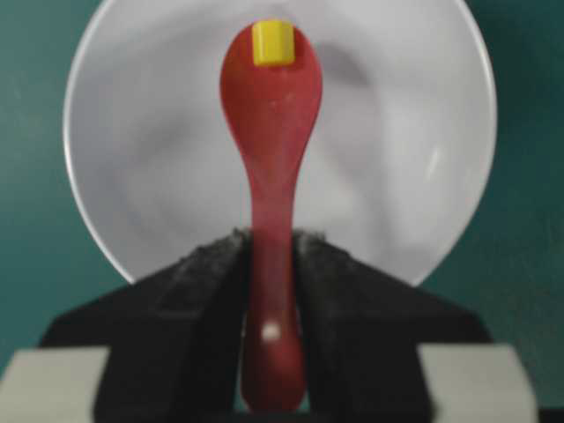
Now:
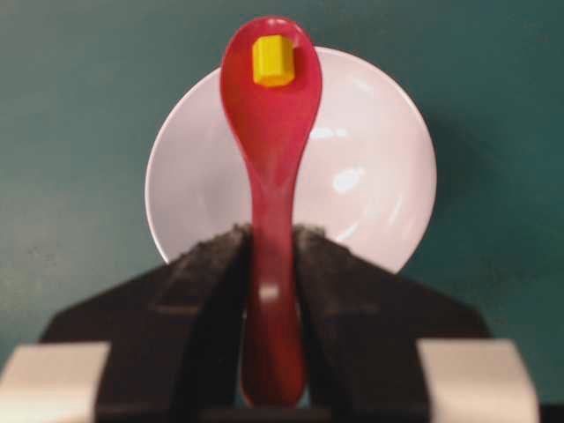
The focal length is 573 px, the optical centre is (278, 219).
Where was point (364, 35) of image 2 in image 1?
out of view
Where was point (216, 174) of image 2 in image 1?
[171, 98]
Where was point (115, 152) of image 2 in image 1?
[36, 57]
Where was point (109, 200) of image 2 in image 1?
[35, 127]
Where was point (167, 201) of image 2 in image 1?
[102, 151]
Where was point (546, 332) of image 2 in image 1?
out of view
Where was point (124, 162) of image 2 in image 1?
[49, 72]
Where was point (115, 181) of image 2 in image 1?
[40, 99]
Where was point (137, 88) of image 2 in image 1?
out of view
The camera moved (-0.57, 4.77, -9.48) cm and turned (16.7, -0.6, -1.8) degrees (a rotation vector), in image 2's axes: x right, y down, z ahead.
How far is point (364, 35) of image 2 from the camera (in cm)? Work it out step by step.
Same point in image 1: out of view, so can't triangulate
Depth by eye ≈ 39.6 cm
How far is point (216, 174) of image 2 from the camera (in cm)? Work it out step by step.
Same point in image 1: (171, 98)
Lens distortion: small
Without the rotation = (171, 98) rotated by (-16.7, 0.6, 1.8) degrees = (180, 264)
Disparity in y = 264 − 174 = 90 px
Pixels from centre = 264 − 219 = 45 px
Depth = (focal length × move down − pixels from centre × move ahead) ÷ disparity = (573 × 4.77 − 45 × (-9.48)) ÷ 90 = (2733.21 − (-426.6)) ÷ 90 = 3159.81 ÷ 90 = 35.1 cm
